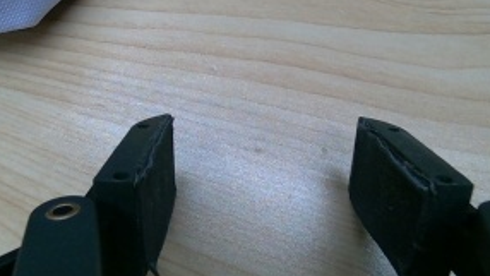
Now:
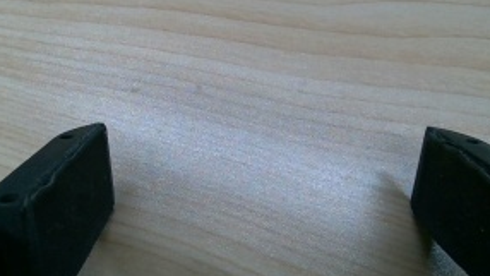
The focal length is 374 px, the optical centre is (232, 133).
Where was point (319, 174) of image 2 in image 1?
hidden
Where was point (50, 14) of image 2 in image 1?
[165, 63]
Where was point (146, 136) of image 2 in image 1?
[276, 201]
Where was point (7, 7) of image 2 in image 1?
[122, 53]
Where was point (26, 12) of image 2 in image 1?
[141, 60]
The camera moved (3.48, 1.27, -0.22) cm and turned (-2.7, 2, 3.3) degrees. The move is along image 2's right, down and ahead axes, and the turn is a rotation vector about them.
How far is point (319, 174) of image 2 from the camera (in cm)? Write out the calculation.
Same point in image 1: hidden, so can't triangulate
Estimated depth: about 10.5 cm
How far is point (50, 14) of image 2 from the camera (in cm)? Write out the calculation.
Same point in image 1: (165, 63)
Lens distortion: small
Corrected for the turn = (165, 63) rotated by (2.7, -2, -3.3) degrees = (146, 48)
Parallax in x = 146 - 50 = 96 px
Pixels from centre = 146 - 232 = -86 px
Depth = (focal length * move right - pixels from centre * move ahead) / parallax = (374 * 3.48 - (-86) * (-0.22)) / 96 = (1301.52 - 18.92) / 96 = 1282.6 / 96 = 13.4 cm
